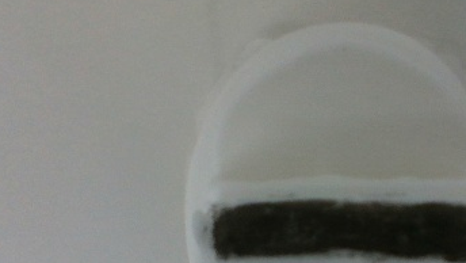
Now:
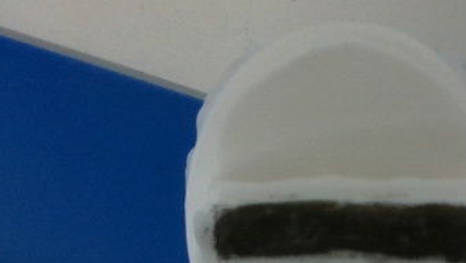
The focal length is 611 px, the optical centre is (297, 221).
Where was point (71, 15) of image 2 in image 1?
out of view
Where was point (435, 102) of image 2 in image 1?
moved
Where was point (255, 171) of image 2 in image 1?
moved
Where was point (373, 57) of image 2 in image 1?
moved
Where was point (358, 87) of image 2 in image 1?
moved
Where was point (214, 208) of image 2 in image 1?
moved
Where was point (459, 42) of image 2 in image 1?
out of view
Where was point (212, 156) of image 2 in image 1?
moved
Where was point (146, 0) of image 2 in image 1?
out of view
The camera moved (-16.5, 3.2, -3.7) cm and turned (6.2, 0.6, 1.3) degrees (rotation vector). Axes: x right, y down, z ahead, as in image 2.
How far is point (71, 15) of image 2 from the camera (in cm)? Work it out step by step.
Match in image 1: out of view, so can't triangulate
Depth ≈ 15.1 cm
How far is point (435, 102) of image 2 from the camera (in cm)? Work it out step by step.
Match in image 1: it moved, so can't triangulate
Depth ≈ 9.7 cm
